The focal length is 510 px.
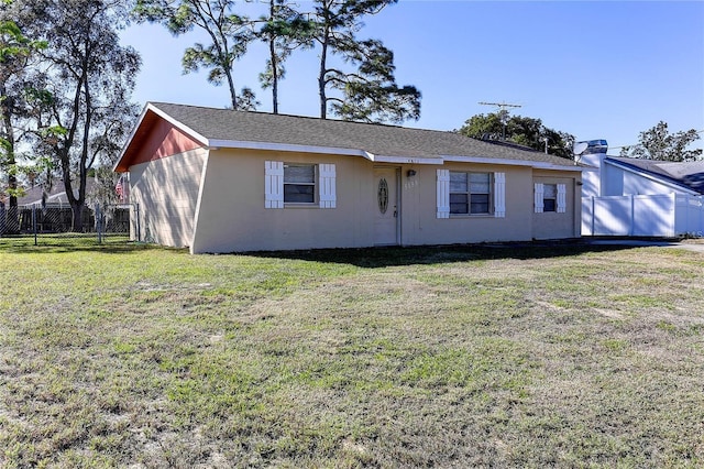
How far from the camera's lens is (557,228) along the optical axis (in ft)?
52.2

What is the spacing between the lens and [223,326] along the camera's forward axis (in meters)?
4.64

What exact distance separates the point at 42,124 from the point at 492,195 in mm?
22970

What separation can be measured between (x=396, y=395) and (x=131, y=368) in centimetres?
189

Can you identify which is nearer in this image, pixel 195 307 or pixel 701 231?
pixel 195 307

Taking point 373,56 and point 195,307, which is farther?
point 373,56

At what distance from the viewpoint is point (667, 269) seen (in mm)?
8078

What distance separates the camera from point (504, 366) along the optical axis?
359 centimetres

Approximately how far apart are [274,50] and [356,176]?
1780 centimetres

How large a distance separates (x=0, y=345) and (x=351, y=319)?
288 centimetres

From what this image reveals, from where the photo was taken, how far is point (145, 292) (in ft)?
19.7

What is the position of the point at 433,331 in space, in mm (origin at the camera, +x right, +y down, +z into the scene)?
(709, 843, 4379)

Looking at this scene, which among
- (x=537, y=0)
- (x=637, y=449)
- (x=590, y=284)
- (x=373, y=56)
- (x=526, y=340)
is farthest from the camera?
(x=373, y=56)

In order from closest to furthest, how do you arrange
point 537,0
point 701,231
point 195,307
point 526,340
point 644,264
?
point 526,340
point 195,307
point 644,264
point 537,0
point 701,231

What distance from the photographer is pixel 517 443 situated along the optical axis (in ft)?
8.40

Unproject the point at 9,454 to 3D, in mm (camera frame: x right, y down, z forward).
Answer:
(-1647, 1055, 2432)

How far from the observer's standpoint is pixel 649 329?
4.49 meters

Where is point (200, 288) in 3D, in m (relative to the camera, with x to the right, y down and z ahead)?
(-1.87, 0.67, 6.25)

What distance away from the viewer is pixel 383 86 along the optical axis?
27.7 meters

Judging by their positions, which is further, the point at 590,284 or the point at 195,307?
the point at 590,284

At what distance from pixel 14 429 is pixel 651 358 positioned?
13.6 feet

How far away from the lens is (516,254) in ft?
34.2

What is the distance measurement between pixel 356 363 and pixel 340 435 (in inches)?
40.0
